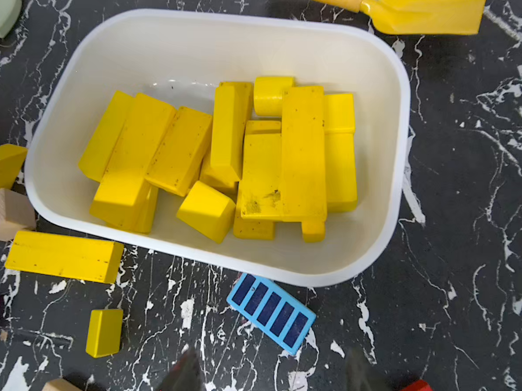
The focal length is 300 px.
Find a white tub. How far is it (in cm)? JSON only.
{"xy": [161, 54], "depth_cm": 25.4}
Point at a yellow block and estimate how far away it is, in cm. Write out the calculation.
Position in the image: (58, 255)
Opposite edges: (11, 248), (119, 263)
Span in the image = √((119 - 11)² + (263 - 248)²) = 109 px
True span ≈ 9.1 cm
Depth = focal length × true span / span in the image = 300 × 9.1 / 109 = 25.0 cm
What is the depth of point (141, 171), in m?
0.208
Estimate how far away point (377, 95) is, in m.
0.211
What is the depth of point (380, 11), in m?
0.269
